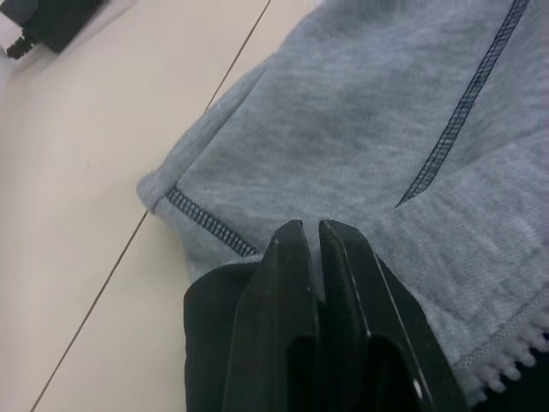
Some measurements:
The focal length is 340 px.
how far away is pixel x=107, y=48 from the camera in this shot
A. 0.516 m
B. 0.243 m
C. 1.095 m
B.
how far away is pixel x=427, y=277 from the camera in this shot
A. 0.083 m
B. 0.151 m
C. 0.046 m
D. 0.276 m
A.
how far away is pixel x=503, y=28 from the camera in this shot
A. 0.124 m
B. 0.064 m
A.
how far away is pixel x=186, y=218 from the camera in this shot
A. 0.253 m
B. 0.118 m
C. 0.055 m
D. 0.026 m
B.
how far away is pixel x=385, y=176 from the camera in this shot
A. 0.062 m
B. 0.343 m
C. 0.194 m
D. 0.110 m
D.
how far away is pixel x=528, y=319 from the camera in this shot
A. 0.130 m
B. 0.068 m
B.
